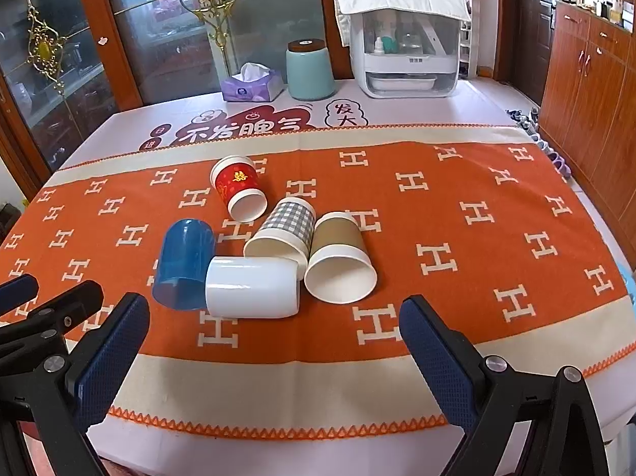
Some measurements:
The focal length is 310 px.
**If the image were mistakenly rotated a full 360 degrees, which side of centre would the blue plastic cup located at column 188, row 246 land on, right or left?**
left

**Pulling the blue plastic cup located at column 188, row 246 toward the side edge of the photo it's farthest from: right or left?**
right

